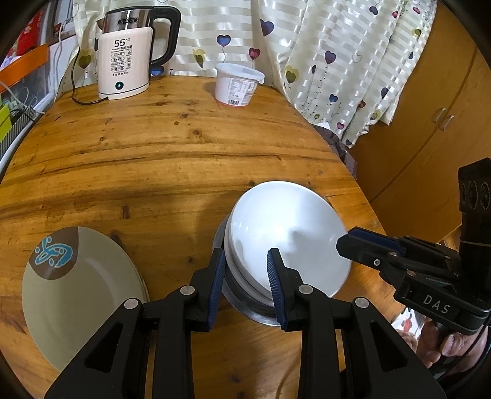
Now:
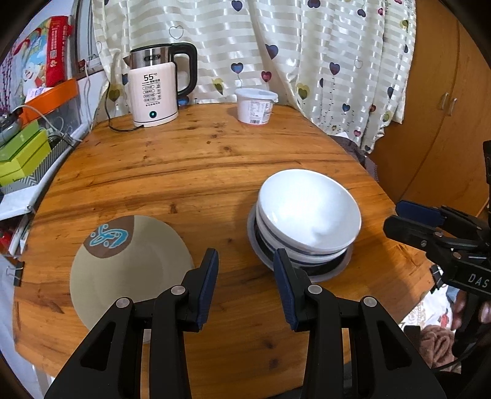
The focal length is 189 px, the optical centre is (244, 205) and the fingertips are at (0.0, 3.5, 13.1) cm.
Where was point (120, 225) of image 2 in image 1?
[64, 238]
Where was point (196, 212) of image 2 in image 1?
[152, 219]
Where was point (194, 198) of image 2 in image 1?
[151, 199]
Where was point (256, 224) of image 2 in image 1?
[223, 244]
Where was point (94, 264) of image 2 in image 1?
[42, 285]
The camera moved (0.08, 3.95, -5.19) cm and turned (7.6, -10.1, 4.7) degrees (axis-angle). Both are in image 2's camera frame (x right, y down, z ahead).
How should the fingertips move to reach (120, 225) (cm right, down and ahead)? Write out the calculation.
In image 1: (64, 238)
Lens distortion: too large to triangulate
Estimated depth ≈ 19.2 cm
Right of the camera ≈ -14.9 cm
Down from the camera ≈ 2.3 cm
From the fingertips = (right, down, depth) - fingertips = (-14.9, 2.3, 19.2) - (0.0, 3.5, 13.1) = (-14.9, -1.2, 6.1) cm
Between the fingers? no
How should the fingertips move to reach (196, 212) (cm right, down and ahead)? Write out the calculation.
In image 1: (152, 219)
Lens distortion: small
Corrected for the turn = (152, 219) rotated by (-7.6, 10.1, -4.7) degrees = (191, 249)
Parallax in y = 249 - 212 = 37 px
Pixels from centre = 249 - 205 = 44 px
Depth = (focal length * move down - pixels from centre * move ahead) / parallax = (189 * 3.95 - 44 * (-5.19)) / 37 = (746.55 - (-228.36)) / 37 = 974.91 / 37 = 26.3 cm
Right of the camera = (x - centre x) * depth / focal length = (196 - 244) * 26.3 / 189 = -6.7 cm
Down from the camera = (y - centre y) * depth / focal length = (212 - 205) * 26.3 / 189 = 1.0 cm
From the fingertips = (right, down, depth) - fingertips = (-6.7, 1.0, 26.3) - (0.0, 3.5, 13.1) = (-6.7, -2.5, 13.2) cm
Between the fingers? no
